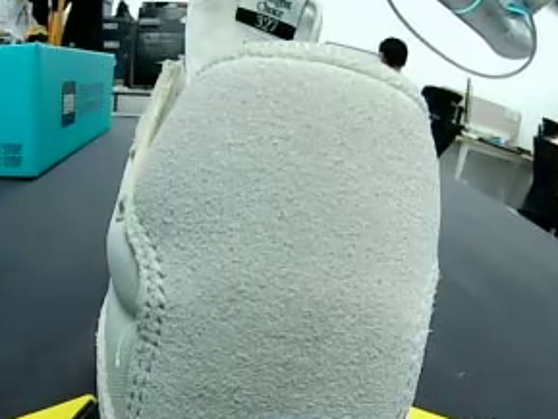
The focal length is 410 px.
**Is the spot at (309, 242) located more distant from the camera compared to the spot at (414, 24)?**
no

**Distance of the spot at (506, 176) from the lens?**
around 3.63 metres

**Need depth of the spot at (269, 176) from the camera.**
around 0.07 metres

**Give me the range from the camera to the spot at (0, 33).**
around 2.55 metres

**Judging from the image, how far is the spot at (0, 33) from the spot at (269, 176)?**
around 3.64 metres

